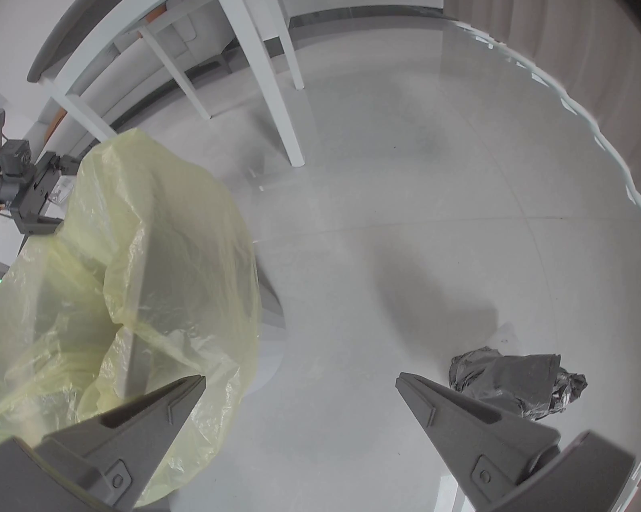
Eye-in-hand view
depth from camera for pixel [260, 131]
49 cm.
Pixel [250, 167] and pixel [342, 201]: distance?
23 cm.
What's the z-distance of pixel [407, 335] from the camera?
26 cm.
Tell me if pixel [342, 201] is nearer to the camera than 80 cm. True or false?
True.
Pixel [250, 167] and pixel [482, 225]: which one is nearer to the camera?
Pixel [482, 225].
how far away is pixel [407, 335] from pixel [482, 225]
22 cm.
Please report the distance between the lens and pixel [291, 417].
23 cm.
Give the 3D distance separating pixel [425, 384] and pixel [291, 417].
25 cm.
